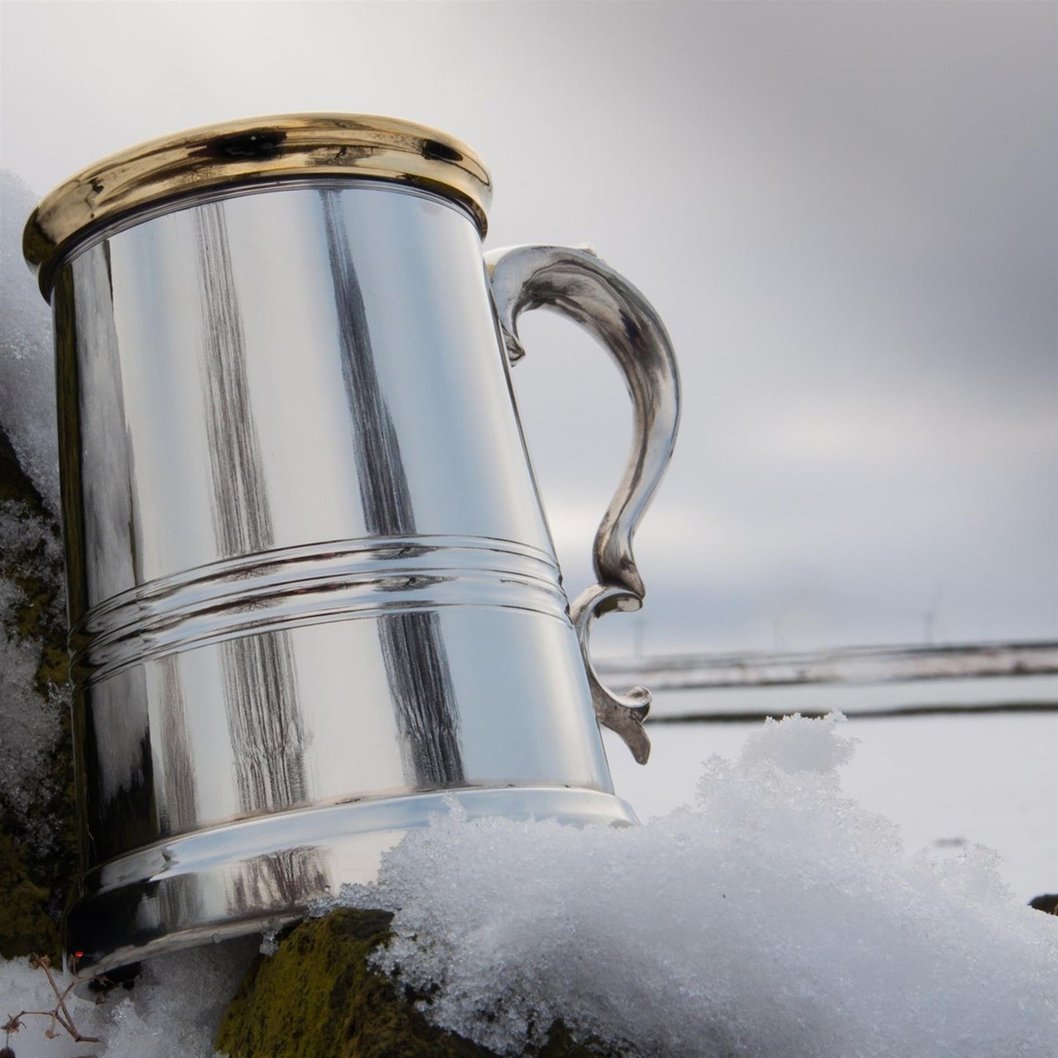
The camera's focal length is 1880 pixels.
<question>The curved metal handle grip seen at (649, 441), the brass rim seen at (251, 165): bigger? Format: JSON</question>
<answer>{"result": "curved metal handle grip"}</answer>
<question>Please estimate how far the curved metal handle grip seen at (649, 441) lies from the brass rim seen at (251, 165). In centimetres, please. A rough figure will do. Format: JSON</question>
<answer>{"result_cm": 10}</answer>
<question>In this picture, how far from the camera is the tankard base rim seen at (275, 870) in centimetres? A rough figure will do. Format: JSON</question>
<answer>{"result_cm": 28}</answer>
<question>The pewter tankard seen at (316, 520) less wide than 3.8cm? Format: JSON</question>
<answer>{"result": false}</answer>
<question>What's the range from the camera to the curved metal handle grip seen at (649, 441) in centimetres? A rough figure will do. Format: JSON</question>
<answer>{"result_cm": 37}</answer>
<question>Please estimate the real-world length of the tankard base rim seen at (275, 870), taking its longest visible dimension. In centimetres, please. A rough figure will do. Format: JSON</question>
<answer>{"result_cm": 9}</answer>
